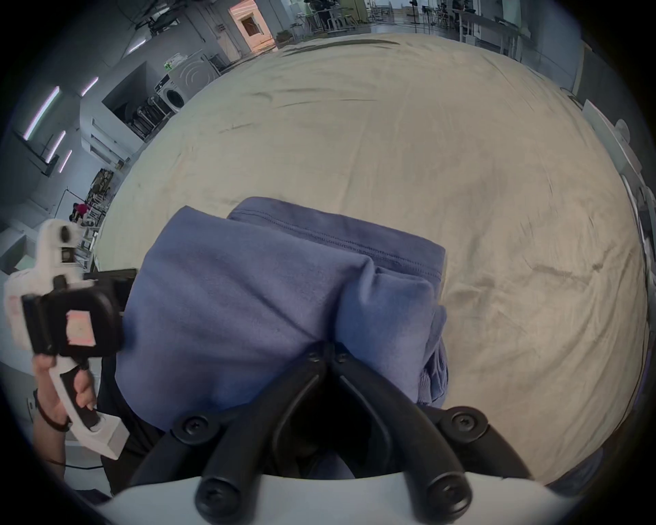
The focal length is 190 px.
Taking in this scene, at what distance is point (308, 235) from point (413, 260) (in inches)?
2.60

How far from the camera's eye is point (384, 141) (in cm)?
14.1

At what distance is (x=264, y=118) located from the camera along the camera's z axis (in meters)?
0.208

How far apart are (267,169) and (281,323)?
0.140 m

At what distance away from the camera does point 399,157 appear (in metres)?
0.133

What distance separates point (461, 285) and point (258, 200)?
0.490 feet

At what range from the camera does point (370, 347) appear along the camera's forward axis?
83 millimetres

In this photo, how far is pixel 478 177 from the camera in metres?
0.111

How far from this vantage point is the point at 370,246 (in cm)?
11.2

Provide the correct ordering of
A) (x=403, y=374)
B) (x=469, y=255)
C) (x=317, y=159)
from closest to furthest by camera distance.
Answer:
(x=403, y=374) → (x=469, y=255) → (x=317, y=159)

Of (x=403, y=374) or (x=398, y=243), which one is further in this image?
(x=398, y=243)

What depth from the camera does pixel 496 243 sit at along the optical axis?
0.311 feet

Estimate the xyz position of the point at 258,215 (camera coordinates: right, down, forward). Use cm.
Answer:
(-5.1, -3.5, 13.3)

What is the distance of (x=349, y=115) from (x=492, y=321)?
0.219 metres

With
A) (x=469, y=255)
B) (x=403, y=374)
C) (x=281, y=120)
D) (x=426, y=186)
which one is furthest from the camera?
(x=281, y=120)

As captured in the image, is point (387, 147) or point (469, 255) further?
point (387, 147)

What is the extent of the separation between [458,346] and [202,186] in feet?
0.928

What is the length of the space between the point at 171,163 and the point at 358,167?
0.371 meters

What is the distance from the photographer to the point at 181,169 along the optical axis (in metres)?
0.235

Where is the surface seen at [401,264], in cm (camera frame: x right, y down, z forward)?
(4.1, 0.1, 10.4)

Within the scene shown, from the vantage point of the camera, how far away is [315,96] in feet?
0.652

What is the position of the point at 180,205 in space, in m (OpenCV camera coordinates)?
(-0.186, -0.073, 0.193)
